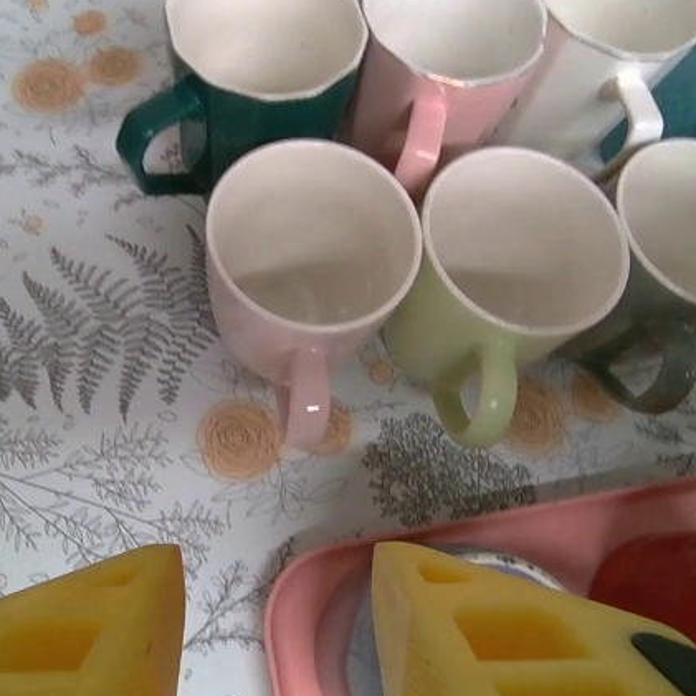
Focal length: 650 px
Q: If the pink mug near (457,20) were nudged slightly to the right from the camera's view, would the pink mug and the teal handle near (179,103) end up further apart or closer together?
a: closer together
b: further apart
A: b
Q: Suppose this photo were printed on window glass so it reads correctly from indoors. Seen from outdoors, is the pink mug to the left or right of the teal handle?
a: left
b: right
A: a
